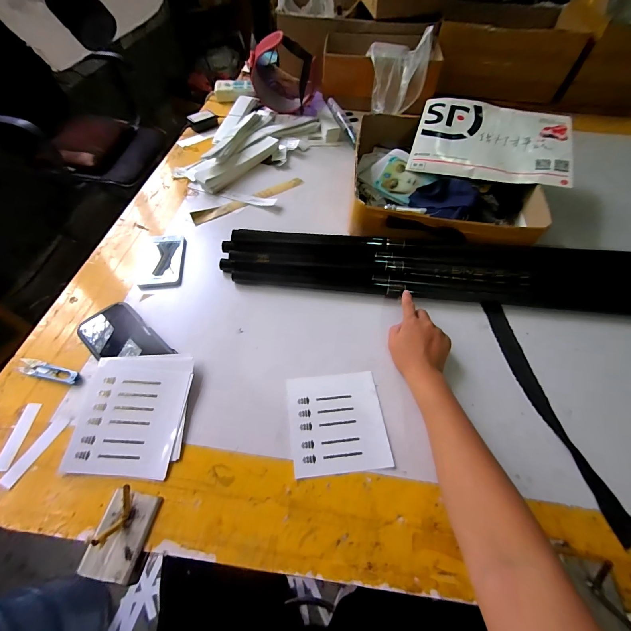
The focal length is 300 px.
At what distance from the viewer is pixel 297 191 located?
0.685 metres

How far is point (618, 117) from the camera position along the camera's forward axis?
1029mm

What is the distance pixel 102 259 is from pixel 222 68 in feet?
7.336

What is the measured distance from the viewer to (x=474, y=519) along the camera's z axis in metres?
0.300

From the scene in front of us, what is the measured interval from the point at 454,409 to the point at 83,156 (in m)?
1.417

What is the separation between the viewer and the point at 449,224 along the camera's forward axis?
52.3 centimetres

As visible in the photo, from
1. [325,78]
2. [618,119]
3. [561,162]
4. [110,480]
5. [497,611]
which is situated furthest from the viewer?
[618,119]

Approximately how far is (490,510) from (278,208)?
23.59 inches

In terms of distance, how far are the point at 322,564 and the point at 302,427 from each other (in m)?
0.147

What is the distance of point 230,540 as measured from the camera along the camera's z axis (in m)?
0.340

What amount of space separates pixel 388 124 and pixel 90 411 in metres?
0.845

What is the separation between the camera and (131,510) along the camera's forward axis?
344 mm

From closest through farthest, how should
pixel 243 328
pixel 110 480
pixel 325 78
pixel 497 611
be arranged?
1. pixel 497 611
2. pixel 110 480
3. pixel 243 328
4. pixel 325 78

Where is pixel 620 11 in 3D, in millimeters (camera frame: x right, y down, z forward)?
(823, -820, 813)

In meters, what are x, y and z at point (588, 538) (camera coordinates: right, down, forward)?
(0.315, 0.257, 0.348)

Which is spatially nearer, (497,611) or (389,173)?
(497,611)

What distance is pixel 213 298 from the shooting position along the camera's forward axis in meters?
0.527

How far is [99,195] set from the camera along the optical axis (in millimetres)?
1605

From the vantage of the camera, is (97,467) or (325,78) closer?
(97,467)

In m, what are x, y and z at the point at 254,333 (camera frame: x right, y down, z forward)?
(-0.099, 0.029, 0.489)

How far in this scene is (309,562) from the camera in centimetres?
33.0

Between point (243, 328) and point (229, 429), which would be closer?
point (229, 429)

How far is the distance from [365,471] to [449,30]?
1.156 m
